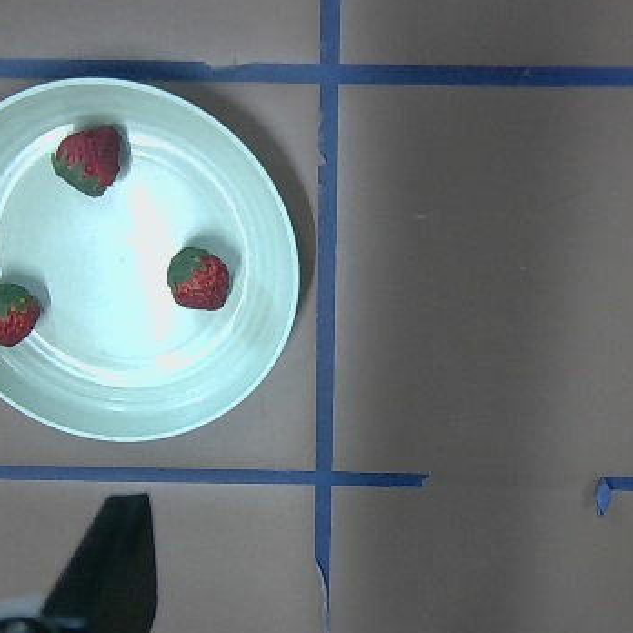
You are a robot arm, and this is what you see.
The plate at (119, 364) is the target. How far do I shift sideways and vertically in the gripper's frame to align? 14.5 centimetres to the left; 5.8 centimetres down
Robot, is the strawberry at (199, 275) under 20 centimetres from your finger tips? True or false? False
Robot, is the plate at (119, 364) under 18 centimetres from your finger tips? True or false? False
